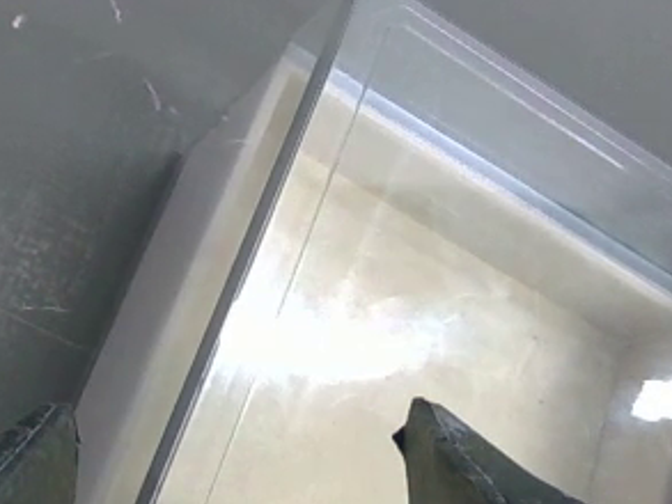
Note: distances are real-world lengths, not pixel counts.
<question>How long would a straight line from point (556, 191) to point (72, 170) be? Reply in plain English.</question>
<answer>It comes to 12.6 cm.</answer>
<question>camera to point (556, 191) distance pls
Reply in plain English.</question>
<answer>Looks like 20.5 cm.</answer>
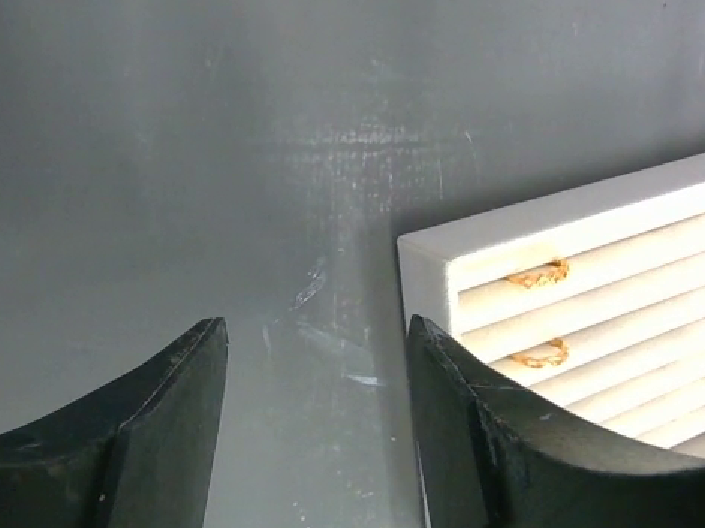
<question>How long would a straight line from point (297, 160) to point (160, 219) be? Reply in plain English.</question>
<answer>It comes to 4.4 cm.</answer>
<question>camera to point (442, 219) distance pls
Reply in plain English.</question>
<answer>Looks like 20.3 cm.</answer>
